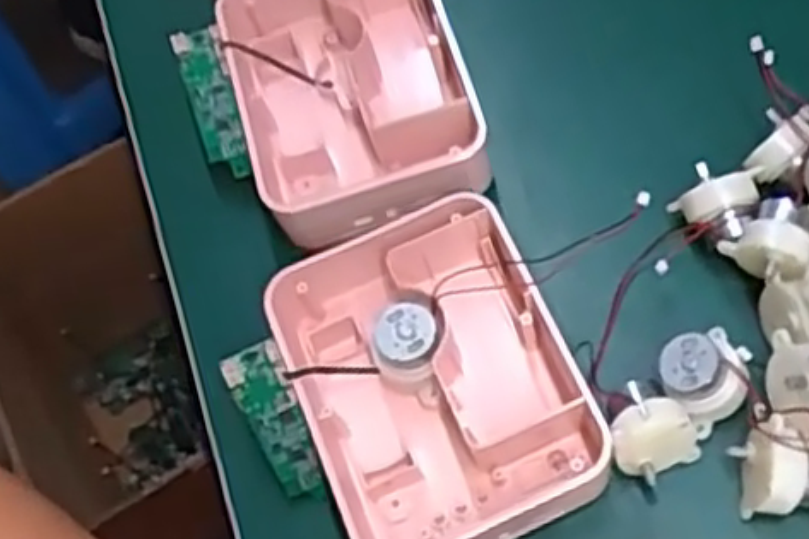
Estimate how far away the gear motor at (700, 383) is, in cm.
41.3
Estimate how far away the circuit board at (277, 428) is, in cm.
41.0
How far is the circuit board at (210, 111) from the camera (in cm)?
48.1
